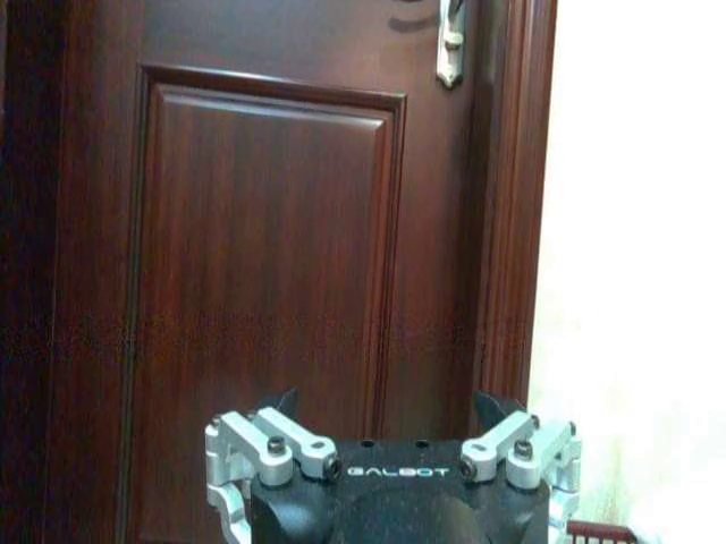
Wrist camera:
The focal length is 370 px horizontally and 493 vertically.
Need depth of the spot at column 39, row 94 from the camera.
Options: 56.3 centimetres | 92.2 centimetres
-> 56.3 centimetres
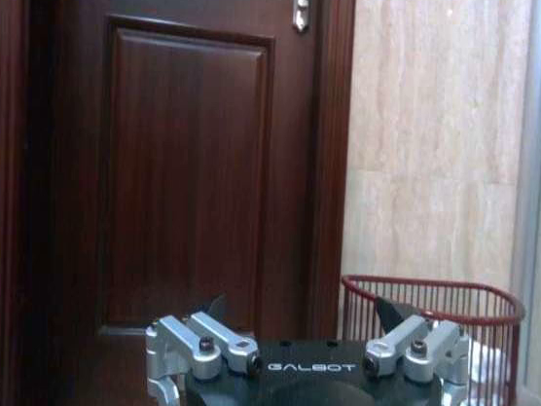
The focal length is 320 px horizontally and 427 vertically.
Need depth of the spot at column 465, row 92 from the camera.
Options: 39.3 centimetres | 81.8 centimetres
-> 81.8 centimetres
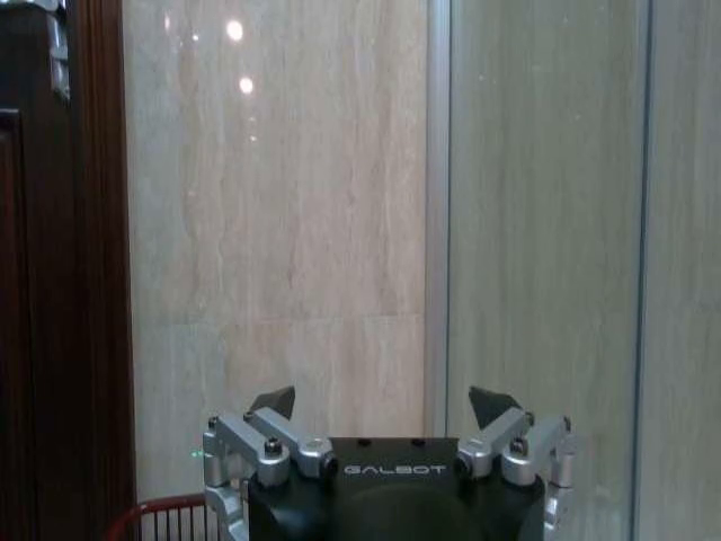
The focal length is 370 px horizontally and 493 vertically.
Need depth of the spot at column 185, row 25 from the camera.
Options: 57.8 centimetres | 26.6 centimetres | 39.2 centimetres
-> 57.8 centimetres
